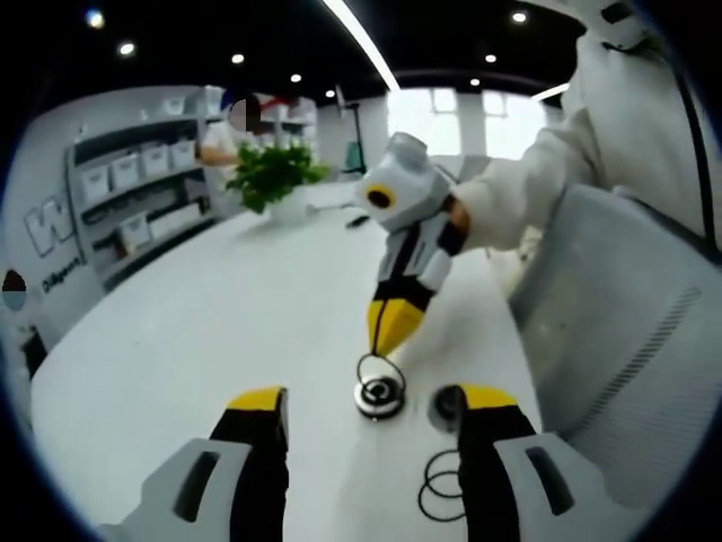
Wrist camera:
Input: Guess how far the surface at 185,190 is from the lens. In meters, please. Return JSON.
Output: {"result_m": 2.100}
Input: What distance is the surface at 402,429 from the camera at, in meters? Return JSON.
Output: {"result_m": 0.170}
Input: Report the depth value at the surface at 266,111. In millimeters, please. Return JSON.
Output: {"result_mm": 2712}
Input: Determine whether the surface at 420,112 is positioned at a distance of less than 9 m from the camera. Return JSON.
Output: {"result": true}
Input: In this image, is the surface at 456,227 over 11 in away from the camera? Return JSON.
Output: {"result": false}
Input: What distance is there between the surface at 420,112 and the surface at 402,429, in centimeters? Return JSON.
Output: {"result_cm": 533.9}
